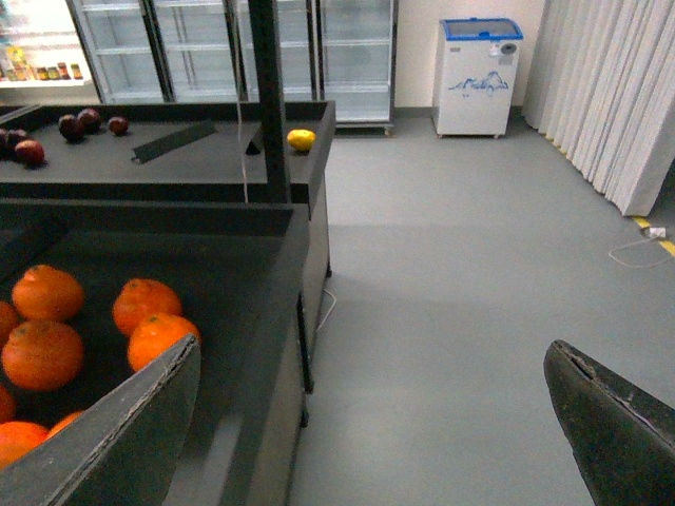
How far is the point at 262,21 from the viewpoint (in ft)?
2.522

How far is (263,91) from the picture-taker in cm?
82.8

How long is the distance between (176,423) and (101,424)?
0.019m

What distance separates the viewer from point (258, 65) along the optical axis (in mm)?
807

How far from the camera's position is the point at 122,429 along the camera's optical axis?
69 millimetres

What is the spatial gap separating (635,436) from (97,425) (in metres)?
0.092

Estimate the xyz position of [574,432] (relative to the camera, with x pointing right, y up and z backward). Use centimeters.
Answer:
(5.0, -3.7, -8.9)

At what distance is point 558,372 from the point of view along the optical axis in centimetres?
9.5

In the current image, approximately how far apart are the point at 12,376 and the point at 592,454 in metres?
0.697

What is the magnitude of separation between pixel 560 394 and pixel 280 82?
838 mm

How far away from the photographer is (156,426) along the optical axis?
0.259 feet

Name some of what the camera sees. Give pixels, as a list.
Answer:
- likely lemon (302, 139)

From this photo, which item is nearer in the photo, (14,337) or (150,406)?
(150,406)

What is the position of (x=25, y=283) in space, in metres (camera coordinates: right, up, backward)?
(-0.505, -0.040, -0.674)

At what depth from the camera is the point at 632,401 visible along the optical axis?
0.076 meters

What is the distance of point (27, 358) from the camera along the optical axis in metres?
0.561
